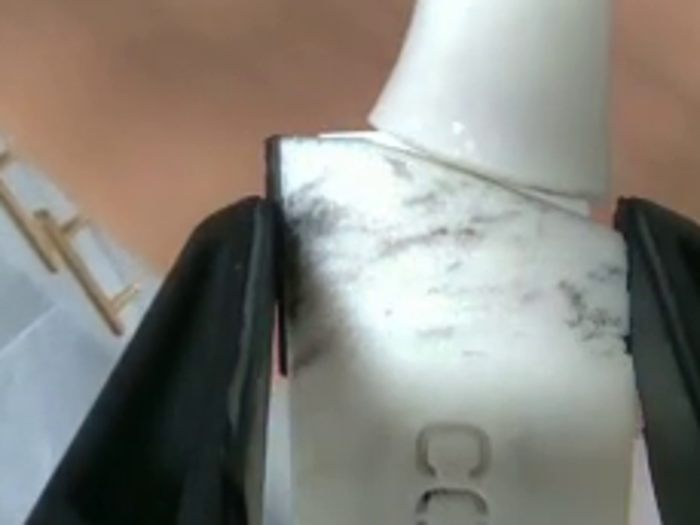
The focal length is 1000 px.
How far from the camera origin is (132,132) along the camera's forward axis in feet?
1.86

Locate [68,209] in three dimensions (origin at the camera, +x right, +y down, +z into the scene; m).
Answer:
(-0.154, -0.029, 0.550)

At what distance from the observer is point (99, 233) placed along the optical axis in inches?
20.88

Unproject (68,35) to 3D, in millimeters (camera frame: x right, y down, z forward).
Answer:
(-175, -142, 624)

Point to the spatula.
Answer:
(453, 410)

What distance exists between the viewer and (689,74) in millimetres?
545

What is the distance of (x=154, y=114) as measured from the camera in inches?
22.60

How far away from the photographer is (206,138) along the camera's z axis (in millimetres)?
558

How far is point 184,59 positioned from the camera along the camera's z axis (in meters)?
0.60

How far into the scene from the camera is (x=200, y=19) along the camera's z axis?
61.6cm

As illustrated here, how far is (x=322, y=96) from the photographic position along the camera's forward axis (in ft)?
1.85
